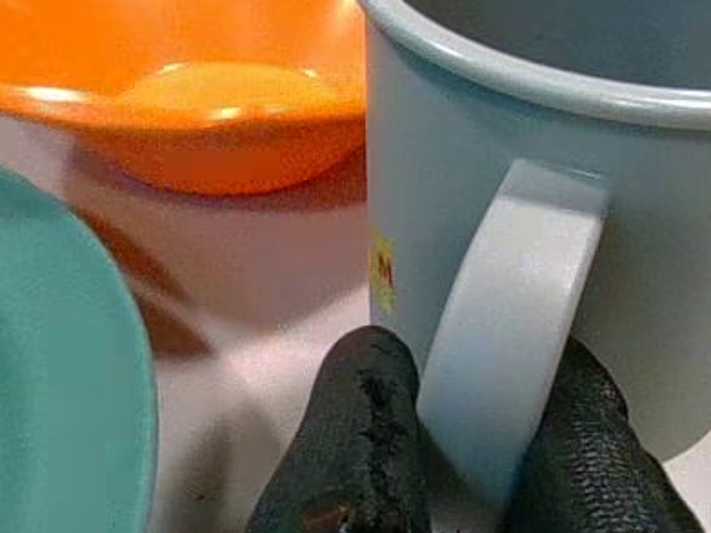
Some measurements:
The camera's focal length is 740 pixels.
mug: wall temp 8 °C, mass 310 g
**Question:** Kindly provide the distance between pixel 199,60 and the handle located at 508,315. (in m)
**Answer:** 0.261 m

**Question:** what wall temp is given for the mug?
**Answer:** 8 °C

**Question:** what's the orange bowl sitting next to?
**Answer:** The orange bowl is next to a grey mug, with a teal dish also close by.

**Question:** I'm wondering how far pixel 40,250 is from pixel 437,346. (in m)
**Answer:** 0.129 m

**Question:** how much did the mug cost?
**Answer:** I can't tell the mug's price from a photo.

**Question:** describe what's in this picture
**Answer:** Two dark gripper fingers are on either side of a grey mug's handle, with an orange bowl and part of a teal dish nearby on a pale surface.

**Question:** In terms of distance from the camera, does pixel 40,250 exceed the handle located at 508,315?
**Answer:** yes

